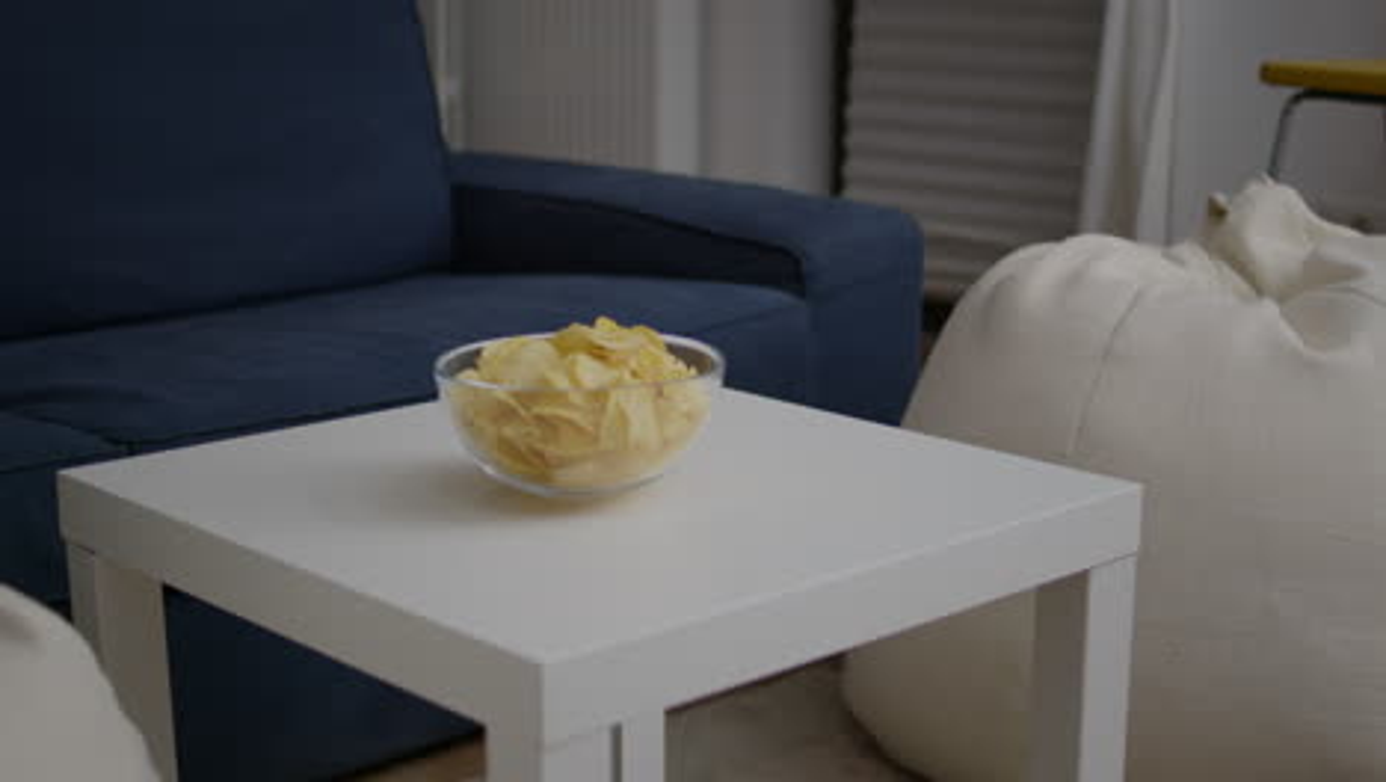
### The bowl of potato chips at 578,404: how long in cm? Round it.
About 19 centimeters

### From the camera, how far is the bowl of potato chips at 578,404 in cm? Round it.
About 224 centimeters

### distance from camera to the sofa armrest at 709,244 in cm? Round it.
About 359 centimeters

